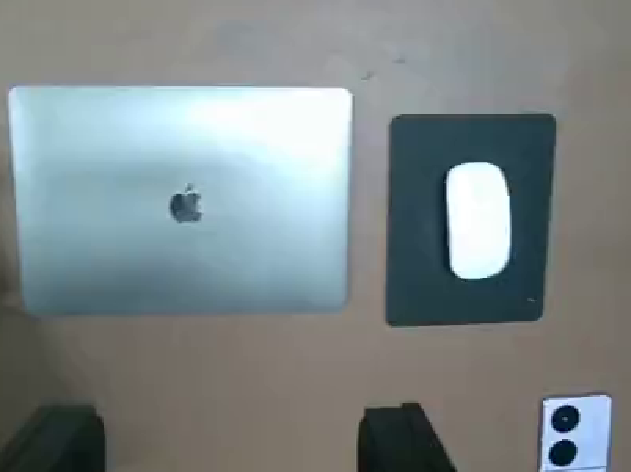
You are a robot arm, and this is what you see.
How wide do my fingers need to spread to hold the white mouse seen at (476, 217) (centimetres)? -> Approximately 5.9 cm
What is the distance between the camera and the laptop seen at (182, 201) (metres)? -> Approximately 0.566 m
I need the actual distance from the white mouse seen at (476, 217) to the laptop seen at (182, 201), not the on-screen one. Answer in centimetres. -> Approximately 27.4 cm
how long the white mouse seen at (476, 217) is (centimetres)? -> Approximately 11.1 cm
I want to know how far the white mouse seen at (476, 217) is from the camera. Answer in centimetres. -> Approximately 56.6 cm
